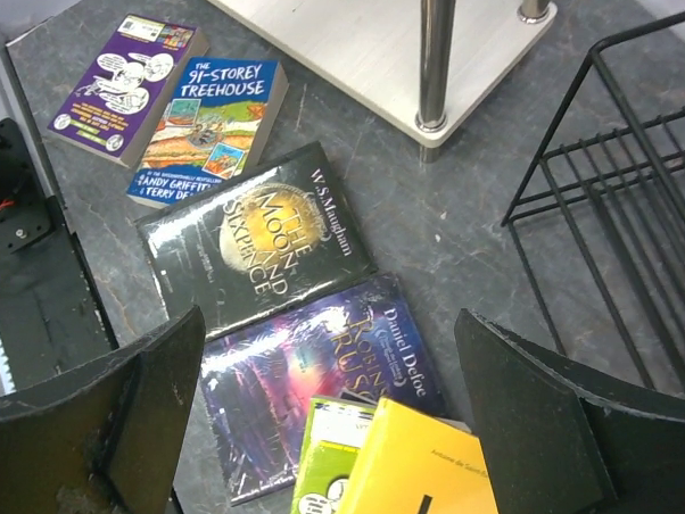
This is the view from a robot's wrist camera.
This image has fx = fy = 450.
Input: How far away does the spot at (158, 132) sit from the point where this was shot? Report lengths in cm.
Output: 52.6 cm
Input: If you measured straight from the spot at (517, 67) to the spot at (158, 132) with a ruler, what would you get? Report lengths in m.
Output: 0.425 m
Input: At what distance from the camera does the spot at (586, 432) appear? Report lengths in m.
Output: 0.074 m
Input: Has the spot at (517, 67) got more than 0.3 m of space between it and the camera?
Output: yes
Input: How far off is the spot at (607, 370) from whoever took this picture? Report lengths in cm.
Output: 40.0 cm
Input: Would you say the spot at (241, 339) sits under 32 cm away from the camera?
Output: no
